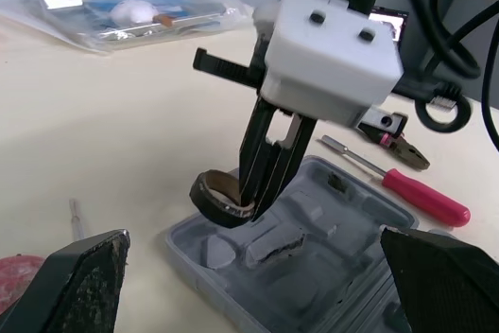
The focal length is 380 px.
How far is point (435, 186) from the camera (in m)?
0.40
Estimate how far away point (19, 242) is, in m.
0.23
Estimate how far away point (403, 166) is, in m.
0.42
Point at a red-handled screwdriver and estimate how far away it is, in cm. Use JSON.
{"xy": [452, 213], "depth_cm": 34.6}
